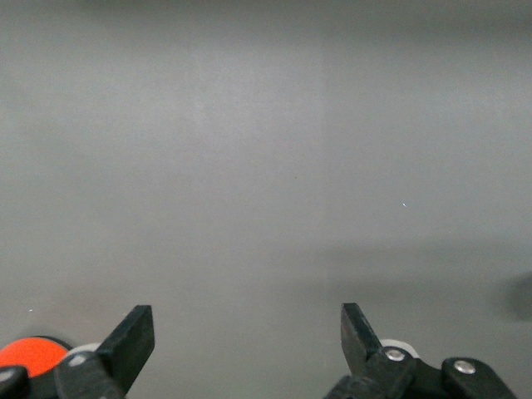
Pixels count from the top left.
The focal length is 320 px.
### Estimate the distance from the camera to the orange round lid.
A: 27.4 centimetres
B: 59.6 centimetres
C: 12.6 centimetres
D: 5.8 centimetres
B: 59.6 centimetres

